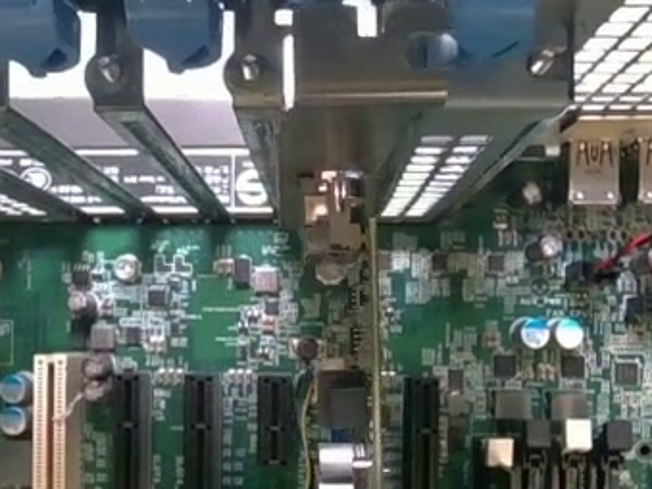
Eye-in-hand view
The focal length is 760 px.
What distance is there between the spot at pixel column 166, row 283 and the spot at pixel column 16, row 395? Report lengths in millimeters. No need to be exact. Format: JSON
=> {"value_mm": 53}
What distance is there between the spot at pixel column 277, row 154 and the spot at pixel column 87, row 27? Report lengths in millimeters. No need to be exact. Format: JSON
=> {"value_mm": 42}
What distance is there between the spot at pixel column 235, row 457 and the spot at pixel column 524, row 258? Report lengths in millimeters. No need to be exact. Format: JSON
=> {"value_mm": 100}
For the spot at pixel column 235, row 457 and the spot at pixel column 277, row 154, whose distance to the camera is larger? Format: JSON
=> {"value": "spot at pixel column 235, row 457"}
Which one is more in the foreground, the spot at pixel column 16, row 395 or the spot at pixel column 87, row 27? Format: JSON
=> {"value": "spot at pixel column 87, row 27"}
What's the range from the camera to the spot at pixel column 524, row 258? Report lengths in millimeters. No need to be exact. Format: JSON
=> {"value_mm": 219}
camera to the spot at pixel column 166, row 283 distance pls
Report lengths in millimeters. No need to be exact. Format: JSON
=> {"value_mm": 218}
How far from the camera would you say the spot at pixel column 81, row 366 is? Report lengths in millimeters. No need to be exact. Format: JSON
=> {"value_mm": 207}
